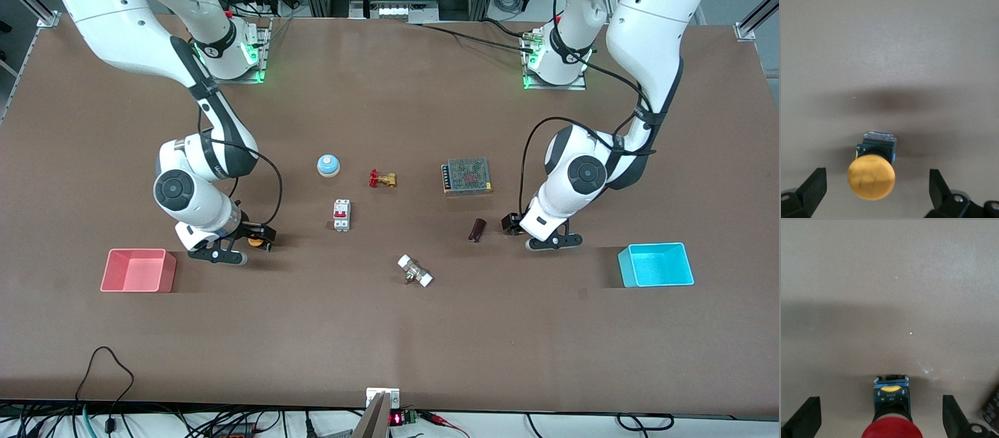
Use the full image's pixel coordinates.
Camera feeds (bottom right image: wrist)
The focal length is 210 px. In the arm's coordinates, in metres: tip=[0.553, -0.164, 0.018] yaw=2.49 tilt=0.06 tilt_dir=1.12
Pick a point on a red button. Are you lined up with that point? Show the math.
Red button: at (892, 435)
Spot straight below the gripper: (882, 400)
Error right in the picture ≈ 0.008 m
Error up in the picture ≈ 0.007 m, after correcting for the viewing angle (in raw pixels, the point is below the landing spot)
Picture right, in the arm's axes = (cos(yaw), sin(yaw)) = (cos(2.49), sin(2.49)) = (-0.795, 0.606)
Picture up, in the arm's axes = (-sin(yaw), cos(yaw)) = (-0.606, -0.795)
Move = error right × picture right + error up × picture up = 0.008 × (-0.795, 0.606) + 0.007 × (-0.606, -0.795) = (-0.011, -0.001) m
Goal = tip + move = (0.553, -0.164) + (-0.011, -0.001) = (0.542, -0.165) m
Distance to move = √((-0.011)² + (-0.001)²) = 0.011 m
Lined up (within 0.02 m)? 0.011 < 0.02, so yes
